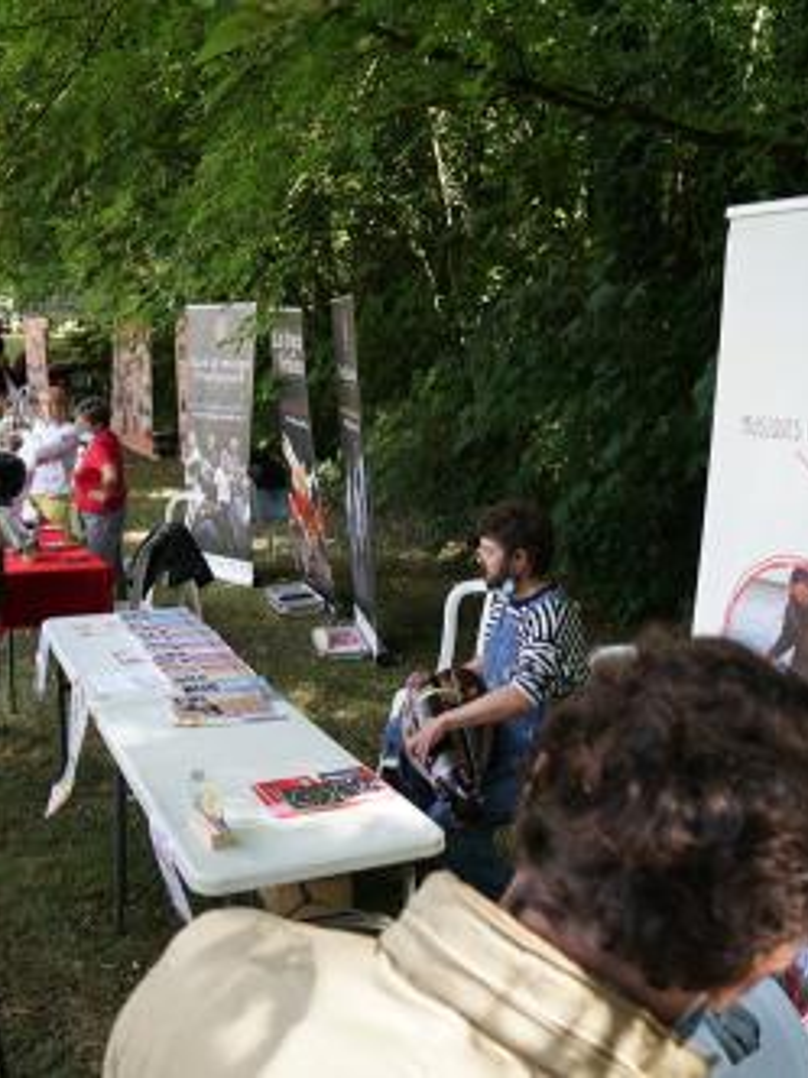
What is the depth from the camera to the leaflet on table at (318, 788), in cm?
284.2
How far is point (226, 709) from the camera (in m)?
3.459
